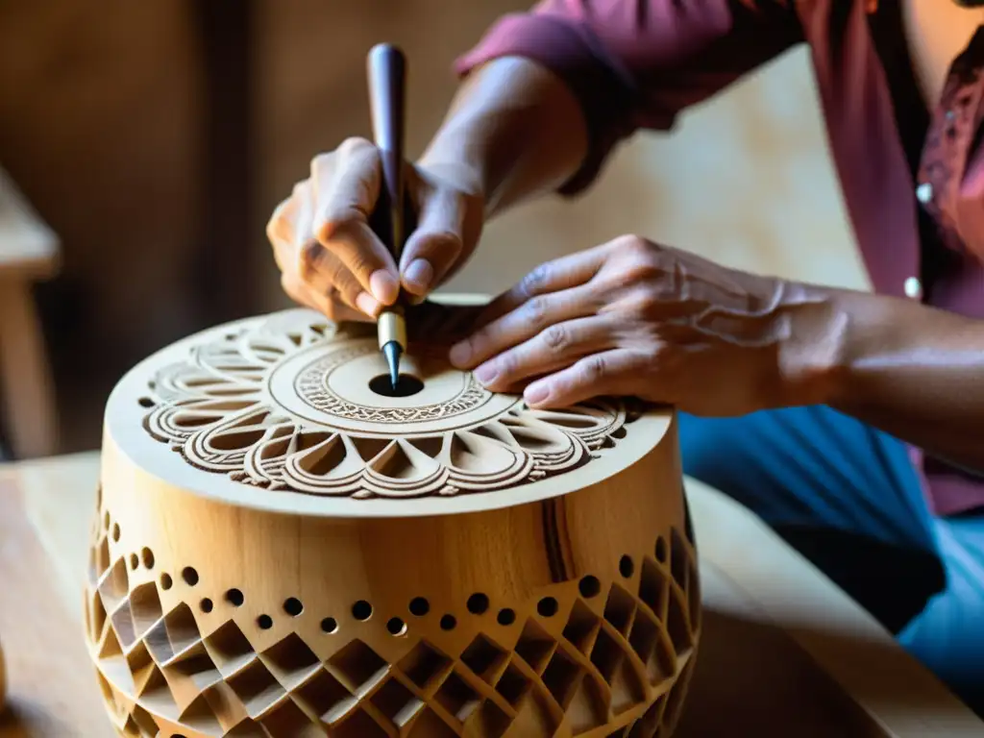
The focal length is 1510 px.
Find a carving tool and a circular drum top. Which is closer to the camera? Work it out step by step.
Carving tool: pixel (394, 179), depth ≈ 73.5 cm
Circular drum top: pixel (355, 428), depth ≈ 63.9 cm
Comparison: 63.9 < 73.5
Closer: circular drum top
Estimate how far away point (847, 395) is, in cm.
71.7
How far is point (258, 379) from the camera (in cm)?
68.8
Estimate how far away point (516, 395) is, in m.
0.68
